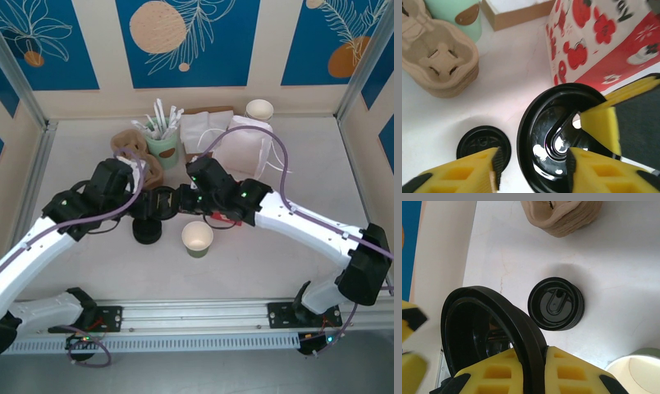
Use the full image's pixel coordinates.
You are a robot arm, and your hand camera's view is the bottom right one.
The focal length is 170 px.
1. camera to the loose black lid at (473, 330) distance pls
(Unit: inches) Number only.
5.0
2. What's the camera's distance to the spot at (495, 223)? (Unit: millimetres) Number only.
476
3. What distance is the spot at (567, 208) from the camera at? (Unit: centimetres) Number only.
22.0
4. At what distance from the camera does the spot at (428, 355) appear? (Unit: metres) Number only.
0.615
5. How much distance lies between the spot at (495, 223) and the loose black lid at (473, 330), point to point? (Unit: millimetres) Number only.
426
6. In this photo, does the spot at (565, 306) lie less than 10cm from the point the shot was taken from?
no
